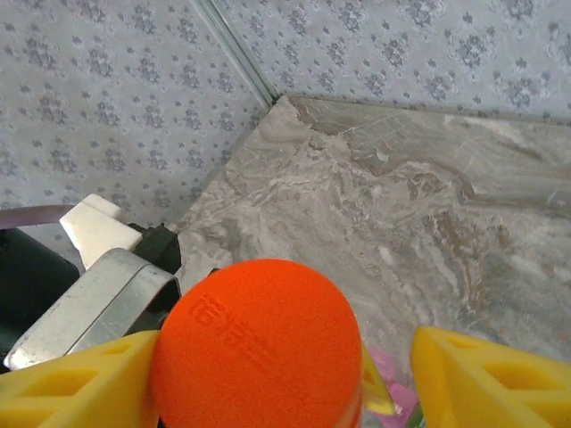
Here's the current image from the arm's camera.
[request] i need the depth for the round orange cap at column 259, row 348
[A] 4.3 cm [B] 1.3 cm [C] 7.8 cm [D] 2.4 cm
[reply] C
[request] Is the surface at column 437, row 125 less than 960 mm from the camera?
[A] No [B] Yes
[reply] B
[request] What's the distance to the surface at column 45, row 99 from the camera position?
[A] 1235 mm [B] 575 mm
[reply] B
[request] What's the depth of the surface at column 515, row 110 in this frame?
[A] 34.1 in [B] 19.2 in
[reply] B
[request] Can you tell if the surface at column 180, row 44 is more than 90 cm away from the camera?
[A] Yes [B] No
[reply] B
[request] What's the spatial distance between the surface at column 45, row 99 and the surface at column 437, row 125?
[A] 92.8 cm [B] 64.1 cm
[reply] B
